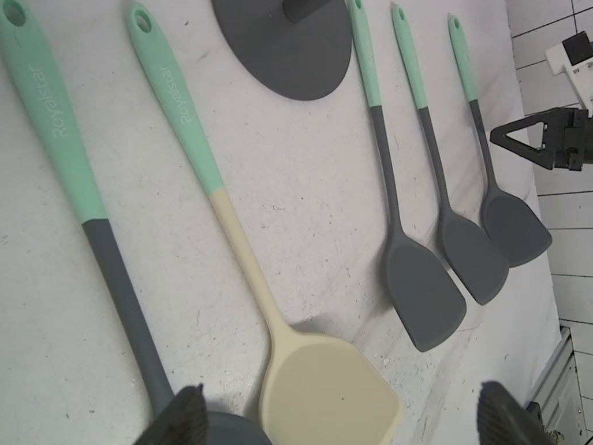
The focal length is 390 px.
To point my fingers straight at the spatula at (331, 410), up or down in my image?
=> down
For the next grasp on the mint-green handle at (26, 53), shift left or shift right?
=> left
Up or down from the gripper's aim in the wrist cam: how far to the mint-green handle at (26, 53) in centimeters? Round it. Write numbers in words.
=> up: five centimetres
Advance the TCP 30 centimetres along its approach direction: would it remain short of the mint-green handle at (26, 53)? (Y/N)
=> N
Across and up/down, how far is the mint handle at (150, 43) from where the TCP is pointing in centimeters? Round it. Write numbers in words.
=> left: eleven centimetres and up: five centimetres
